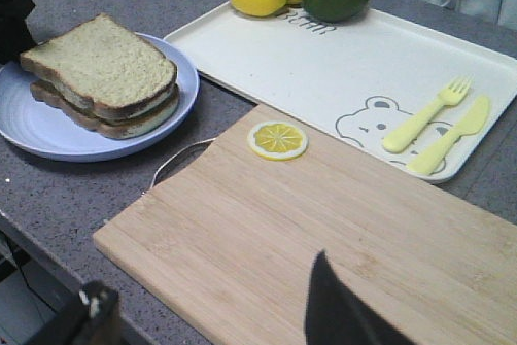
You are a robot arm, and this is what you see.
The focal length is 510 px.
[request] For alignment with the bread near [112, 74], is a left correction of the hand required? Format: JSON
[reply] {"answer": true}
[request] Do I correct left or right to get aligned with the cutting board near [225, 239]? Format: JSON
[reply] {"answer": "right"}
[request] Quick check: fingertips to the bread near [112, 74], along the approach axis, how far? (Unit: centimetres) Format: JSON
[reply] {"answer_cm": 42.1}
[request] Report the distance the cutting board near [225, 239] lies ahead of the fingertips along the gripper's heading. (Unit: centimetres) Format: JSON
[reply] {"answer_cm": 27.2}
